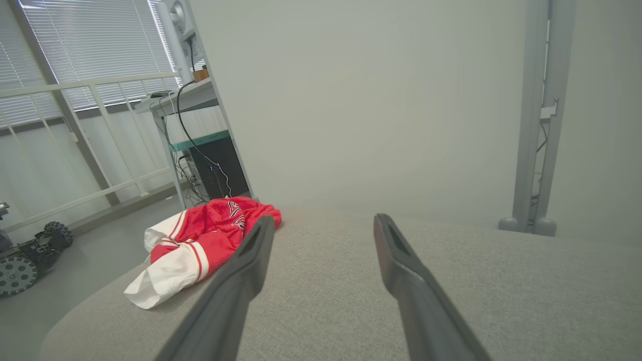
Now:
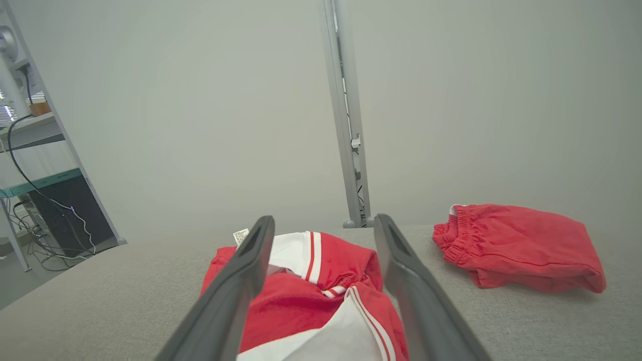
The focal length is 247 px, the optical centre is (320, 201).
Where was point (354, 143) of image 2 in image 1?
[545, 114]
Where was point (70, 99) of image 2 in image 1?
[224, 65]
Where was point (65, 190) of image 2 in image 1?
[215, 149]
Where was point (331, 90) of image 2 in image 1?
[525, 34]
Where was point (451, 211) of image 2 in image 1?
out of view
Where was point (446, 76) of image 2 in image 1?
out of view
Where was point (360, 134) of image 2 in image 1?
[560, 98]
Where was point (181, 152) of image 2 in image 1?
[316, 118]
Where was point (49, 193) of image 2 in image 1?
[204, 150]
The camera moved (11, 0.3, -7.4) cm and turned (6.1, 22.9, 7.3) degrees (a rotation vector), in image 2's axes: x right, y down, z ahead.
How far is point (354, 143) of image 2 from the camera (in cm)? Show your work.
Same point in image 1: (545, 114)
Lens distortion: too large to triangulate
Depth ≈ 70.1 cm
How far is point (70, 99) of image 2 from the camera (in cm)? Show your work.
Same point in image 1: (224, 65)
Lens distortion: too large to triangulate
Depth ≈ 80.4 cm
